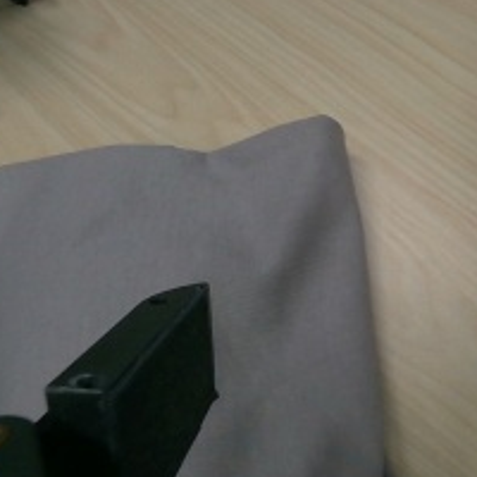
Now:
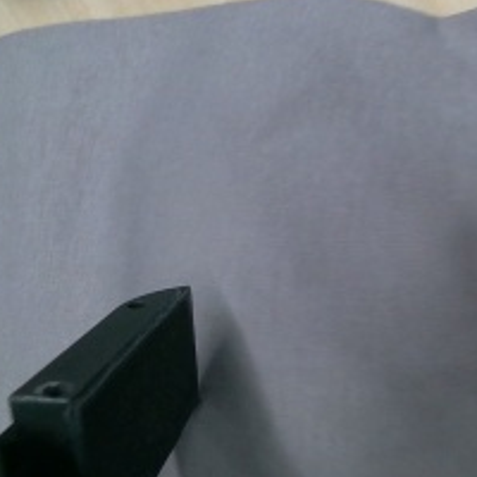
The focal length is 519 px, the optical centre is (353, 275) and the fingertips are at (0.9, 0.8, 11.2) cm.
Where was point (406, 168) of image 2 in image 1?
[165, 253]
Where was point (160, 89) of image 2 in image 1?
[15, 216]
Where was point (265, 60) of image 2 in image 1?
[84, 192]
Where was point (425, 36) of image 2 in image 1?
[194, 167]
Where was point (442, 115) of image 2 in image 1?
[198, 218]
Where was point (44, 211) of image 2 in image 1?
out of view
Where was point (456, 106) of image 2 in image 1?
[209, 210]
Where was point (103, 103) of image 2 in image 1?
out of view
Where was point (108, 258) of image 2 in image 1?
out of view
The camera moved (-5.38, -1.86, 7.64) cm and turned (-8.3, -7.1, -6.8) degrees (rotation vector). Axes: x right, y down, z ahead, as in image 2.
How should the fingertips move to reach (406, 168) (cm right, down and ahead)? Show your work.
In image 1: (165, 253)
Lens distortion: small
Corrected for the turn = (165, 253) rotated by (8.3, 7.1, 6.8) degrees = (240, 161)
Parallax in x = 240 - 406 = -166 px
Pixels from centre = 240 - 353 = -113 px
Depth = (focal length * move right - pixels from centre * move ahead) / parallax = (519 * (-5.38) - (-113) * 7.64) / (-166) = (-2792.22 - (-863.32)) / (-166) = -1928.9 / (-166) = 11.6 cm
Right of the camera = (x - centre x) * depth / focal length = (406 - 353) * 11.6 / 519 = 1.2 cm
Down from the camera = (y - centre y) * depth / focal length = (168 - 275) * 11.6 / 519 = -2.4 cm
Offset = (right, down, depth) - fingertips = (1.2, -2.4, 11.6) - (0.9, 0.8, 11.2) = (0.3, -3.2, 0.4) cm
Between the fingers? no
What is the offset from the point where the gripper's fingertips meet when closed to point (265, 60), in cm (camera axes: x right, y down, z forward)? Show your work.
In image 1: (84, 192)
Lens distortion: small
Corrected for the turn = (84, 192) rotated by (8.3, 7.1, 6.8) degrees = (168, 92)
Parallax in x = 168 - 265 = -97 px
Pixels from centre = 168 - 353 = -185 px
Depth = (focal length * move right - pixels from centre * move ahead) / parallax = (519 * (-5.38) - (-185) * 7.64) / (-97) = (-2792.22 - (-1413.4)) / (-97) = -1378.82 / (-97) = 14.2 cm
Right of the camera = (x - centre x) * depth / focal length = (265 - 353) * 14.2 / 519 = -2.4 cm
Down from the camera = (y - centre y) * depth / focal length = (60 - 275) * 14.2 / 519 = -5.9 cm
Offset = (right, down, depth) - fingertips = (-2.4, -5.9, 14.2) - (0.9, 0.8, 11.2) = (-3.3, -6.7, 3.0) cm
Between the fingers? no
